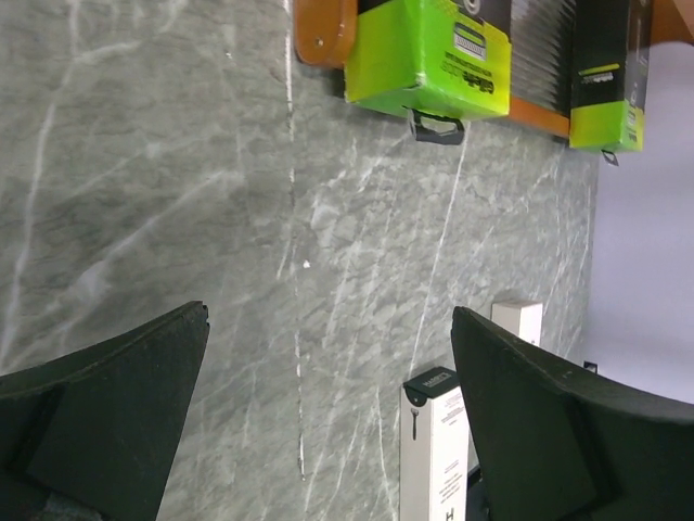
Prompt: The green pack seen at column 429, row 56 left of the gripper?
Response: No.

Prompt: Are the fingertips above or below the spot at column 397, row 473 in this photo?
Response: In the photo, the fingertips are above the spot at column 397, row 473.

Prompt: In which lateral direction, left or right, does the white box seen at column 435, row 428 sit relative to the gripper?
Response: I'm going with right.

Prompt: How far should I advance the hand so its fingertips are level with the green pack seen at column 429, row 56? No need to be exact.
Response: Approximately 5 in.

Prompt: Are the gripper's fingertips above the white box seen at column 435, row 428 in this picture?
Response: Yes.

